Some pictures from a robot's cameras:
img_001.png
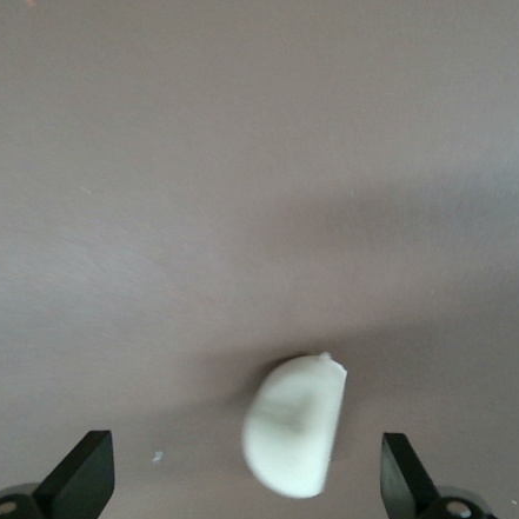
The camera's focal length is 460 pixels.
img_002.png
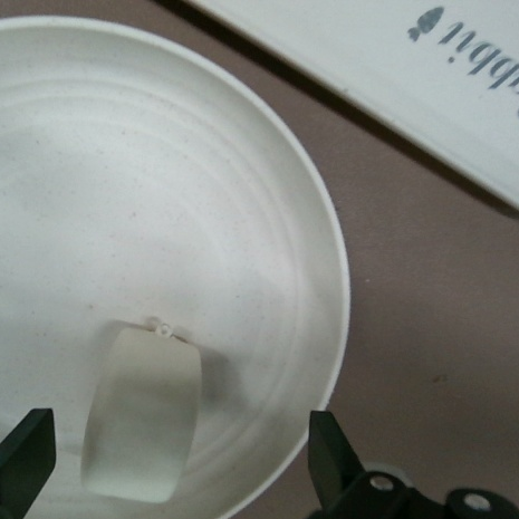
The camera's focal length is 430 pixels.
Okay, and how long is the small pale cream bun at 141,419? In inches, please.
2.6

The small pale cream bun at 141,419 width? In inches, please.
1.5

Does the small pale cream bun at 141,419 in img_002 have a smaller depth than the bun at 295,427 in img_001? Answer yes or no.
yes

